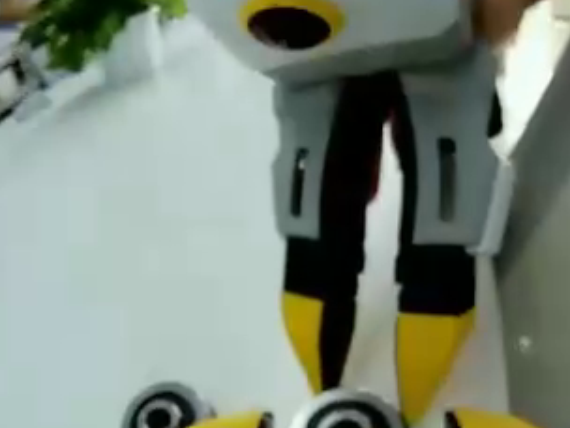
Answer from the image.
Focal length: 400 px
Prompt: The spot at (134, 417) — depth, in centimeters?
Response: About 14.1 cm

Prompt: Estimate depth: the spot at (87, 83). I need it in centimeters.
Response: About 91.1 cm

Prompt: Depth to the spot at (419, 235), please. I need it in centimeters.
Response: About 11.8 cm

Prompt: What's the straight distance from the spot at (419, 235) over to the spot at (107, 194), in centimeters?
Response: About 31.6 cm

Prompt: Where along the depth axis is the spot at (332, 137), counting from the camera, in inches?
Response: About 5.6 in

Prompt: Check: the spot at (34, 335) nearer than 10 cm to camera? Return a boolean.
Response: False

